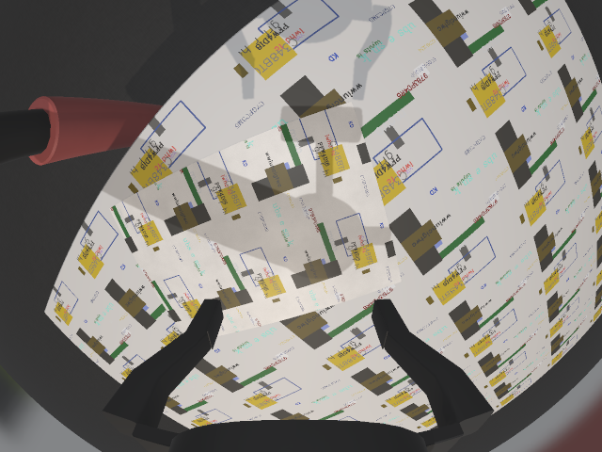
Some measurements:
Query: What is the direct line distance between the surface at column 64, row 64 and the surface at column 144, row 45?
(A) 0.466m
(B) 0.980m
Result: (A) 0.466m
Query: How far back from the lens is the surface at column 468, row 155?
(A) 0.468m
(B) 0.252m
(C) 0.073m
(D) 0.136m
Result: (B) 0.252m
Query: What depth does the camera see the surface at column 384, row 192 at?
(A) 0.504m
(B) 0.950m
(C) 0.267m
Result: (C) 0.267m
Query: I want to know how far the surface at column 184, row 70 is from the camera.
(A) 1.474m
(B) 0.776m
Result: (B) 0.776m
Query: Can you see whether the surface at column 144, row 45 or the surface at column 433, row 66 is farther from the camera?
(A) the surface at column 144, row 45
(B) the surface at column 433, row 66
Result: (A) the surface at column 144, row 45
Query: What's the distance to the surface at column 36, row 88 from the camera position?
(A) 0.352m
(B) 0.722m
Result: (B) 0.722m
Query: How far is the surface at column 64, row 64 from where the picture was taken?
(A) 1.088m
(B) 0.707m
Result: (B) 0.707m
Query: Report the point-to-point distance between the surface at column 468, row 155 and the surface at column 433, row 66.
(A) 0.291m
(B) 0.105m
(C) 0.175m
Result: (B) 0.105m
